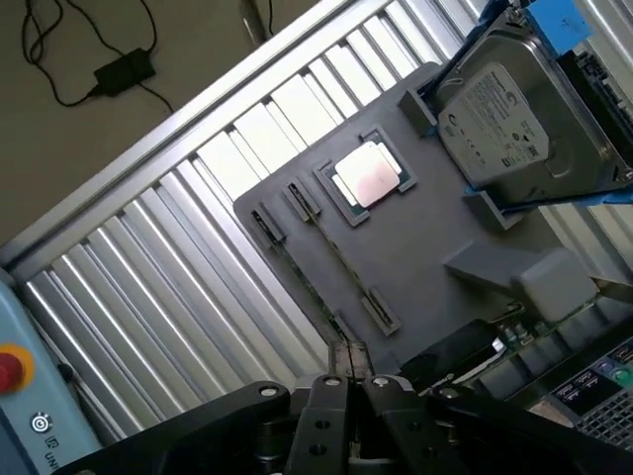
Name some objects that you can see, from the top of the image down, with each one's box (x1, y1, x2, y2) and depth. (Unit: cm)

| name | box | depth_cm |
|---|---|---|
| silver hard drive | [425, 10, 631, 205] | 21.4 |
| black power adapter | [94, 48, 155, 97] | 115.9 |
| gray plastic tray | [234, 64, 561, 373] | 32.2 |
| CPU processor | [332, 142, 402, 208] | 30.6 |

